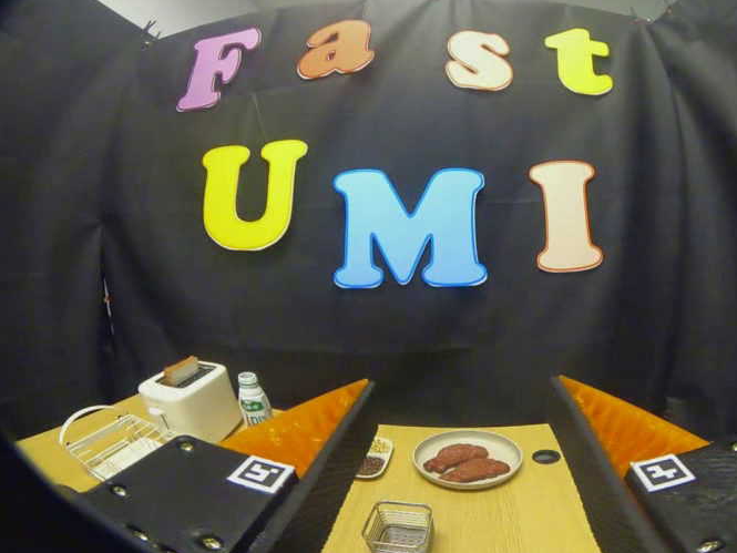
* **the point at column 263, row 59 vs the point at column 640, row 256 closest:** the point at column 640, row 256
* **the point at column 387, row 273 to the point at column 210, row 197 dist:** 533 mm
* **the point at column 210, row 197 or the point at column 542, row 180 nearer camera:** the point at column 542, row 180
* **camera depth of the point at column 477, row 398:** 829 mm
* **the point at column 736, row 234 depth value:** 482 mm
